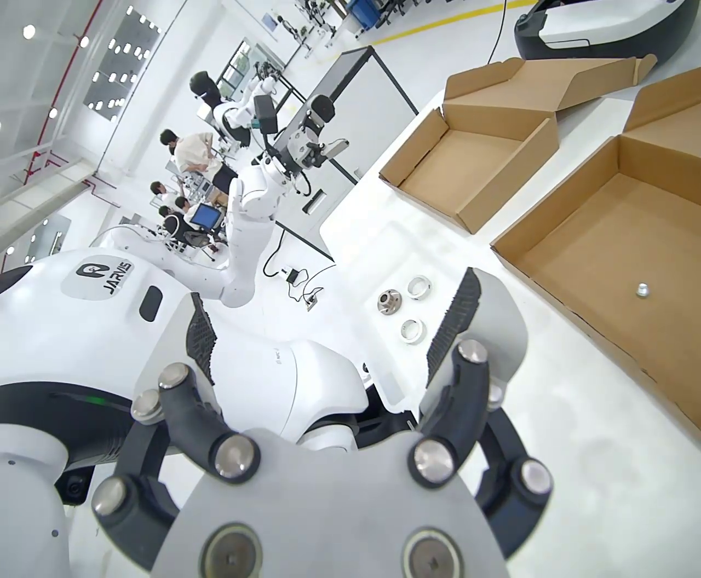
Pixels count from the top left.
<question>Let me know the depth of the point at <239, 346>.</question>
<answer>Roughly 459 mm.</answer>
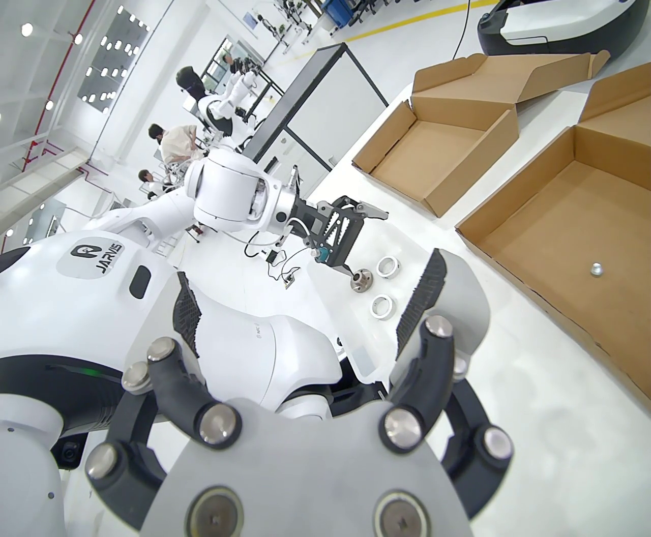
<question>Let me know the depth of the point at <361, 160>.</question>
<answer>Roughly 686 mm.</answer>
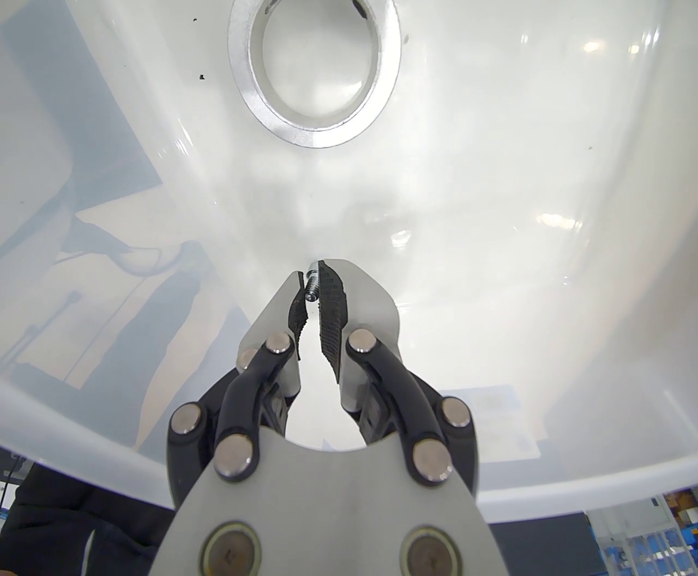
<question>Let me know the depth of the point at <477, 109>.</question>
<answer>Roughly 91 mm.</answer>
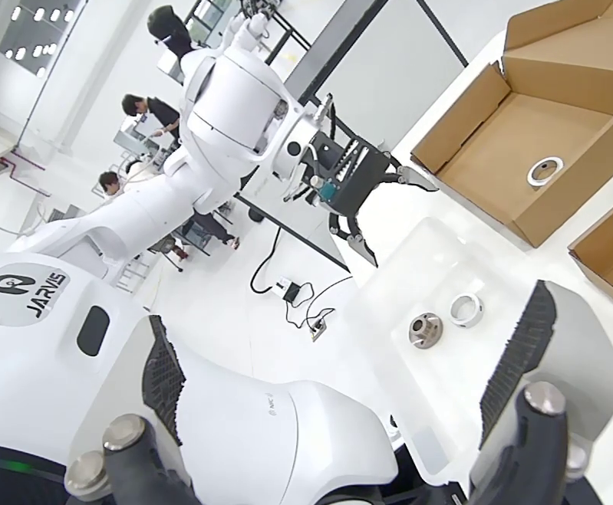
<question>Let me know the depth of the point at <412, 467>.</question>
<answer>Roughly 549 mm.</answer>
